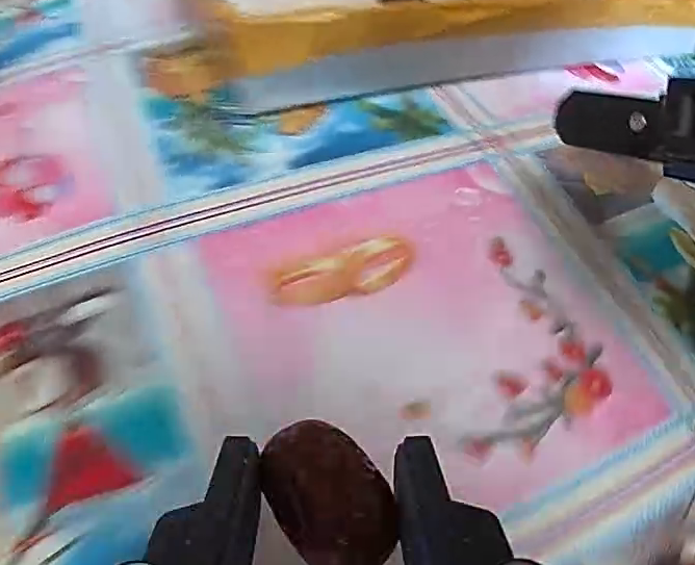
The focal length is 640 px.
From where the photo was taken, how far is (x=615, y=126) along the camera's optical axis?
17.6 centimetres

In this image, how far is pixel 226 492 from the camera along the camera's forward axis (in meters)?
0.100

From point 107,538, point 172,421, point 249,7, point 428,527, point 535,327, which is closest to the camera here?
point 428,527

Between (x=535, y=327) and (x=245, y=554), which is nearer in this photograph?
(x=245, y=554)

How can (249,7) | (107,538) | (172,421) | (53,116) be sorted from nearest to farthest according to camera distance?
(107,538) → (172,421) → (53,116) → (249,7)

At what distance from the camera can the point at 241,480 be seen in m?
0.105

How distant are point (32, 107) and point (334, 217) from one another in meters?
0.164

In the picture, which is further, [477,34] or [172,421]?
[477,34]

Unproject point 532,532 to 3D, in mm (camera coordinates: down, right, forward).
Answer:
(69, 52, 163)

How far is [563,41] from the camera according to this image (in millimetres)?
294

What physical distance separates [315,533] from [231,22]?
0.196 m

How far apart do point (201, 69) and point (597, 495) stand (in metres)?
0.254

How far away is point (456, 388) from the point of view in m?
0.192

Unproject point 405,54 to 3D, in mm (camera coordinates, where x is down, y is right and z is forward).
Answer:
(-99, 26, 267)

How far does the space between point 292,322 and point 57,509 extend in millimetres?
93

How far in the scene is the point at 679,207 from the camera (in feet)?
0.826

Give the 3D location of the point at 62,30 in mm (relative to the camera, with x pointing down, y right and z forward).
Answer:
(-146, -164, 324)

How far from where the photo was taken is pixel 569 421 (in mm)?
186

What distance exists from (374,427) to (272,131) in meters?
0.141

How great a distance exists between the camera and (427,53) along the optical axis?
272 millimetres

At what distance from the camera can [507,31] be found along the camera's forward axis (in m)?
0.275

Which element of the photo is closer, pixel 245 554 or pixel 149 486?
pixel 245 554

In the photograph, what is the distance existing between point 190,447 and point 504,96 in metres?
0.218
